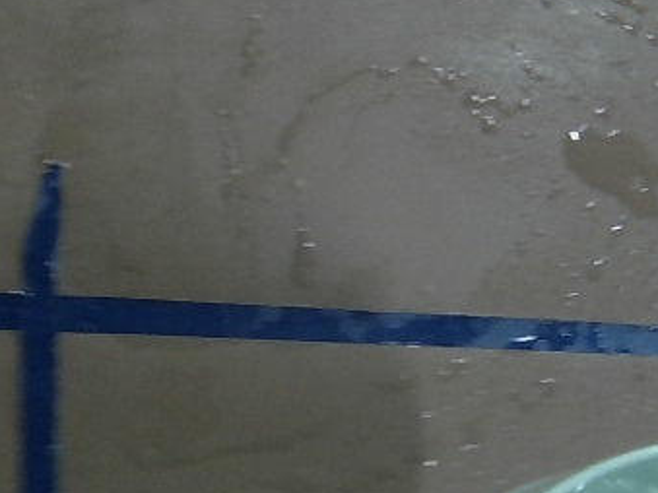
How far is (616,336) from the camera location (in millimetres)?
290

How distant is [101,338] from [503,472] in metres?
0.13

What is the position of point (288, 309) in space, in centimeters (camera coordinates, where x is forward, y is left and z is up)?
(26.2, 1.2, -1.8)

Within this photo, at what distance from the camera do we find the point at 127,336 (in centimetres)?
24.9

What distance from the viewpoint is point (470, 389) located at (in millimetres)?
274

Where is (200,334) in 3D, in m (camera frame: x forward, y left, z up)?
(0.254, 0.036, -0.025)

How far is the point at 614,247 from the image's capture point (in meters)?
0.29

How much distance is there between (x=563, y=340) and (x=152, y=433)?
0.13m

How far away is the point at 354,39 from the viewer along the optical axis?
0.28 meters

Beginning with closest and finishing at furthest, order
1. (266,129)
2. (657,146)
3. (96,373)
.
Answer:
(96,373)
(266,129)
(657,146)

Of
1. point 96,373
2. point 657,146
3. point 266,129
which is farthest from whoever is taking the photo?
point 657,146

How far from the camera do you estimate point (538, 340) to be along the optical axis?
0.925 ft

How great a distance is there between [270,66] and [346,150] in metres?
0.03

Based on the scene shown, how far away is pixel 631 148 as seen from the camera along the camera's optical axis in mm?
299

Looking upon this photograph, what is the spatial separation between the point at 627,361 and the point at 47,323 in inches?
7.05

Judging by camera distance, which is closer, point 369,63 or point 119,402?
point 119,402

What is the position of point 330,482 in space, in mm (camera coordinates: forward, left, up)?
(259, -1, -69)

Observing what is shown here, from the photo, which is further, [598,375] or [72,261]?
[598,375]

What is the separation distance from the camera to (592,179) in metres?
0.29

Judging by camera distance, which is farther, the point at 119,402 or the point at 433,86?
the point at 433,86

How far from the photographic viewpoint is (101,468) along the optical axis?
24.3 cm

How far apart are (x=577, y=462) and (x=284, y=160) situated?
131 mm
